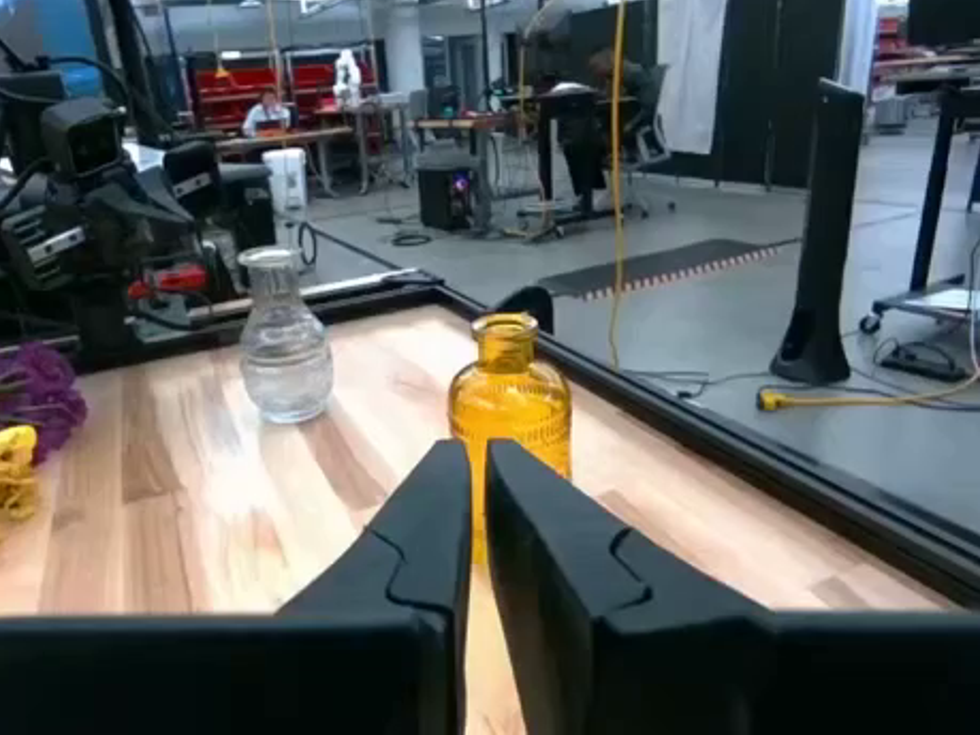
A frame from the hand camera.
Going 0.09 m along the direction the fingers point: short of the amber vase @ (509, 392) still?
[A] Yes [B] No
A
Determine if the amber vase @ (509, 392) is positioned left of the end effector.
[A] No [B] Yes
A
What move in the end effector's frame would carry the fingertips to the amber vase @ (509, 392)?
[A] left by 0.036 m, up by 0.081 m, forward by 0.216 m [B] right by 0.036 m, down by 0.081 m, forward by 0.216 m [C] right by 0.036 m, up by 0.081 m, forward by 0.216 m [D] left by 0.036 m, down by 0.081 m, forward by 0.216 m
B
